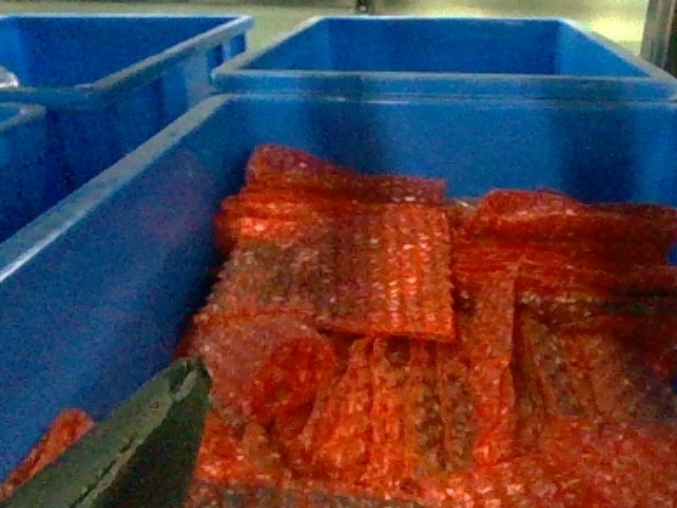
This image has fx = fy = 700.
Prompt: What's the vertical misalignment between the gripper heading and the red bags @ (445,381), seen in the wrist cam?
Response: 0.167 m down

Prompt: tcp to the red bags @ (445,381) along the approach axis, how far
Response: 0.179 m

